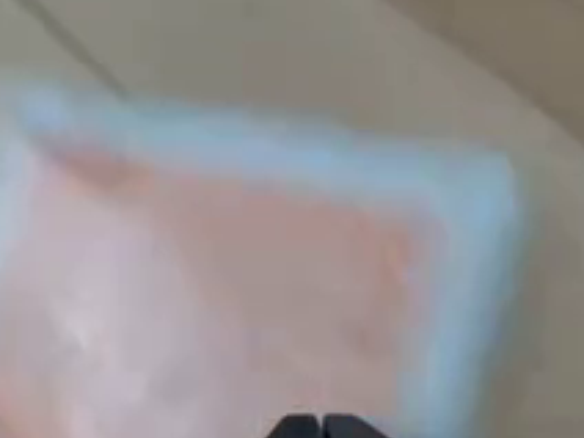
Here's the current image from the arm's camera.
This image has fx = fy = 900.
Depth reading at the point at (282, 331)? Around 138 millimeters.
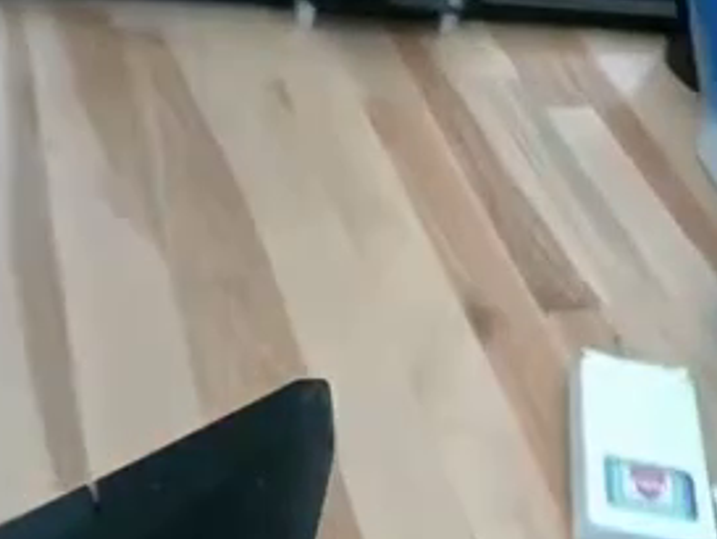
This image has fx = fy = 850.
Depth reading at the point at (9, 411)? Around 359 millimeters.
